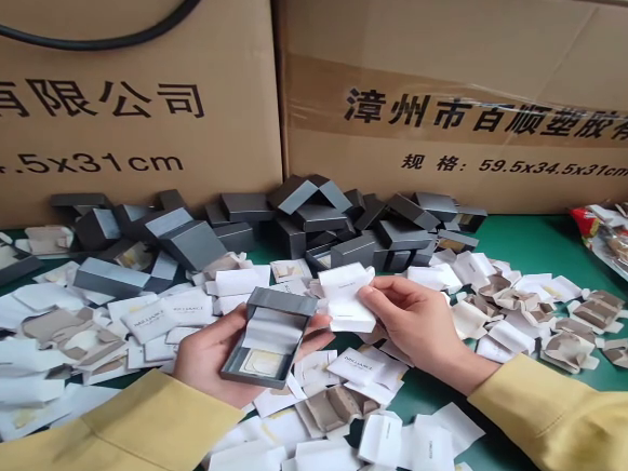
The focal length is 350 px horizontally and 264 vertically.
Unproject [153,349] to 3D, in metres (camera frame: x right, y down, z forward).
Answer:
(-0.135, 0.131, 0.299)

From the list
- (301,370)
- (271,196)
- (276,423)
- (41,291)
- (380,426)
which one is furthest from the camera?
(271,196)

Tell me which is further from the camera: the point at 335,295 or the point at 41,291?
the point at 41,291

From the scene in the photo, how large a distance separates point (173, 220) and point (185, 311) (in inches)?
4.47

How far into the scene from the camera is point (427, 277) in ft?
1.22

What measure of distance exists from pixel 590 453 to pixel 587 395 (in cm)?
5.1

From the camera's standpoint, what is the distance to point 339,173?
1.453 feet

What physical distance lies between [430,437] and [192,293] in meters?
0.28

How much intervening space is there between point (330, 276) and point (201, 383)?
0.14 m

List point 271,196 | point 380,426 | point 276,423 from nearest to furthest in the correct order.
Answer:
1. point 380,426
2. point 276,423
3. point 271,196

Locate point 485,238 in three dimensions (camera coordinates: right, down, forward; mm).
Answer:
(279, 6, 537)

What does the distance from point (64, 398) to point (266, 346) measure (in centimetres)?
16.9

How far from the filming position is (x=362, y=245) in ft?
1.17

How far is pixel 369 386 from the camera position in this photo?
26.4 cm

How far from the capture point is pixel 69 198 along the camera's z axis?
0.41 m

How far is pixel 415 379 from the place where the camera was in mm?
287

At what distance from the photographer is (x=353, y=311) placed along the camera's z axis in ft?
0.94

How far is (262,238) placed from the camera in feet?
1.47

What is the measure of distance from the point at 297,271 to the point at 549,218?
42.0 centimetres

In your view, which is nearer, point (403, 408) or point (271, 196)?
point (403, 408)

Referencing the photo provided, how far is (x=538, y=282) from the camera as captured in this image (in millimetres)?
391

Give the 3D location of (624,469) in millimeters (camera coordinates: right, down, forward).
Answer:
(207, 206, 175)

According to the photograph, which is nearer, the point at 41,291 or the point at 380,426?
the point at 380,426
